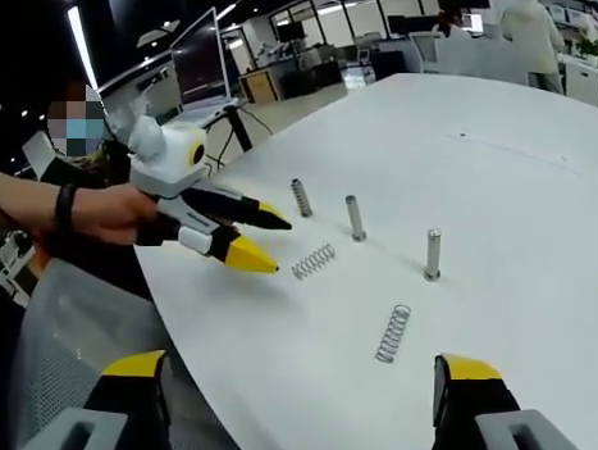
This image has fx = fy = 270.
Q: what depth is the spot at pixel (249,55) at
Use m. Format: JSON
A: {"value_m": 5.187}
Q: Which one is less deep in the scene, the spot at pixel (277,391) or the spot at pixel (322,430)? Format: JSON
A: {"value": "spot at pixel (322,430)"}
Q: Roughly how far is the spot at pixel (249,55) from the spot at pixel (286,281) in the actual scene? Use m. Format: JSON
A: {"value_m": 6.337}
Q: Which is closest to the camera between the spot at pixel (456,112) and the spot at pixel (485,172)? Format: JSON
A: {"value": "spot at pixel (485,172)"}
